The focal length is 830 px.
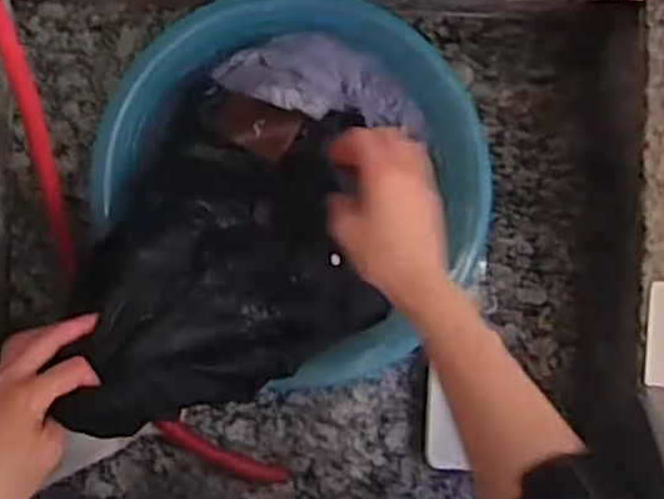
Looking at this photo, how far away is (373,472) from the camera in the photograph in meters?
0.871

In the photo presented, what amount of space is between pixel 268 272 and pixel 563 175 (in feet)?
1.222

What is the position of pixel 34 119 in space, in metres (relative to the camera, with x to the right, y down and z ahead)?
(-0.258, -0.113, 0.684)

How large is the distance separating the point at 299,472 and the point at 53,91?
46.6cm

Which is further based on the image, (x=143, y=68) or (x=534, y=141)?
(x=534, y=141)

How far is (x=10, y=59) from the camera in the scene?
646 millimetres

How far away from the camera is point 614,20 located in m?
0.854

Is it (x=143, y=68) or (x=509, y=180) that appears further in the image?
(x=509, y=180)

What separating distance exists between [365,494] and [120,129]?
0.446 meters

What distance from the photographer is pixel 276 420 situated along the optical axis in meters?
0.856

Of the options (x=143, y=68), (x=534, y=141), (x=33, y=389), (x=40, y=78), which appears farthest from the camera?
(x=534, y=141)

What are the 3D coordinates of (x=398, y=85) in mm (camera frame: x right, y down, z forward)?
(59, -155, 790)

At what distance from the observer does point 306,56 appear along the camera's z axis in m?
0.772

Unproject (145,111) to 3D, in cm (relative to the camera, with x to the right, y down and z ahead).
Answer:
(-16.9, -12.5, 72.8)

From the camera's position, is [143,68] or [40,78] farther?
[40,78]

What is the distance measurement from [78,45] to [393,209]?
0.417 m

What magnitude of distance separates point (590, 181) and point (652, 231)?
18.2 cm

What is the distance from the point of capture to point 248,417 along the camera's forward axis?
854 mm

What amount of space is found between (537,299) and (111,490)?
1.569 ft

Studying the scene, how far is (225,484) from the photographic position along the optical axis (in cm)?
84.7

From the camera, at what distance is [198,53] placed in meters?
0.742

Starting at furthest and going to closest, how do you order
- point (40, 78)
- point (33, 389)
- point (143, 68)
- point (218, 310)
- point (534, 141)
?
point (534, 141) → point (40, 78) → point (143, 68) → point (218, 310) → point (33, 389)

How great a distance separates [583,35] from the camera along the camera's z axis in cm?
87.8
